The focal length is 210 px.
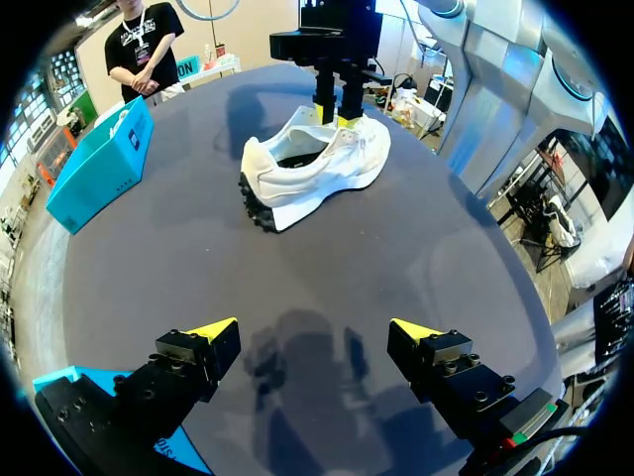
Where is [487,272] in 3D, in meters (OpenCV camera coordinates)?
(0.290, 0.049, 0.261)

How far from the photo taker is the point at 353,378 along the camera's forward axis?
7.82 inches

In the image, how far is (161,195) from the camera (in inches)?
12.68

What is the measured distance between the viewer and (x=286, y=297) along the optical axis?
0.800ft

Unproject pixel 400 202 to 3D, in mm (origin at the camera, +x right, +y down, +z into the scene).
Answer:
(140, -66, 319)

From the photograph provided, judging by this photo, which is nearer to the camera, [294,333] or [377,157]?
[294,333]

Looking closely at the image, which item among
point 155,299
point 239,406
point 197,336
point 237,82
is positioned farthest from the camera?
point 237,82

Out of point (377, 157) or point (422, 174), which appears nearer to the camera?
point (377, 157)

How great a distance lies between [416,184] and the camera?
13.44 inches

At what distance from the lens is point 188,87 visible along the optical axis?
1244 mm

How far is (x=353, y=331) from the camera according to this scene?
0.225 m

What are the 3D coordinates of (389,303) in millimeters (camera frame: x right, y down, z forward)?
(93, 76, 241)

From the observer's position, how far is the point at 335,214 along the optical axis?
0.303 meters

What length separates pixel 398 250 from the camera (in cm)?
27.7

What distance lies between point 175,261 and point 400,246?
1.077 feet

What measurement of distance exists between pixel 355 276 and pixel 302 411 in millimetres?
178

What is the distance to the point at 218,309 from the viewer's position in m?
0.231

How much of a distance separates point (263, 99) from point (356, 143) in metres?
0.444

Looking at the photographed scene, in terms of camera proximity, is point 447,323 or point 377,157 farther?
point 377,157

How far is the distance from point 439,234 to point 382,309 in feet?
0.520

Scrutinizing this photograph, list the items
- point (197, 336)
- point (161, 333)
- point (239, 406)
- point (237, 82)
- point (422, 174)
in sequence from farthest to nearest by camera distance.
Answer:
point (237, 82) > point (422, 174) > point (161, 333) > point (239, 406) > point (197, 336)

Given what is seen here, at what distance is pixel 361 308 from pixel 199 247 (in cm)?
23.7

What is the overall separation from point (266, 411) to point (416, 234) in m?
0.312
